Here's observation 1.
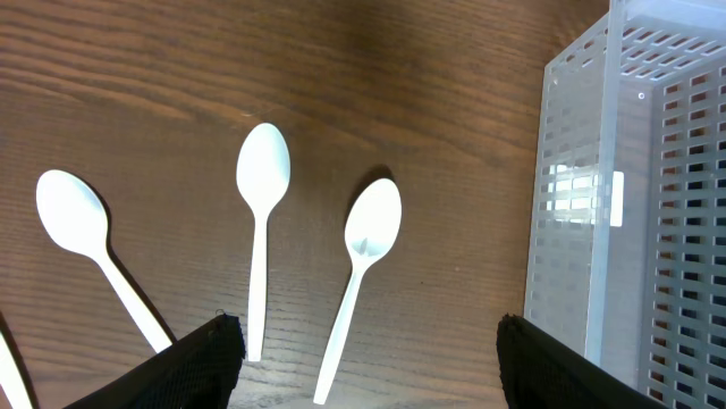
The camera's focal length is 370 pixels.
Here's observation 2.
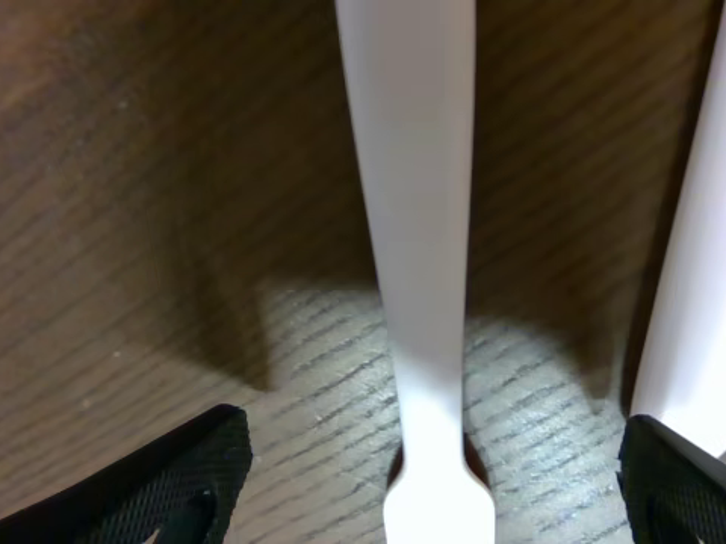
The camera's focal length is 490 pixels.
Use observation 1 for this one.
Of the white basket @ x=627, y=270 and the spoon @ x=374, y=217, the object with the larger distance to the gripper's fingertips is the white basket.
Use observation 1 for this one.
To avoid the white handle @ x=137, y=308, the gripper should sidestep right.
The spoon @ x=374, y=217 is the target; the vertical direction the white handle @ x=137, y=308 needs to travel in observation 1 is up.
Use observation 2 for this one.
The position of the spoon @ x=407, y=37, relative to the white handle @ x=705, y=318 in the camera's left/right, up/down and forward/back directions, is 5.8 centimeters to the left, 4.9 centimeters up and 1.4 centimeters back.
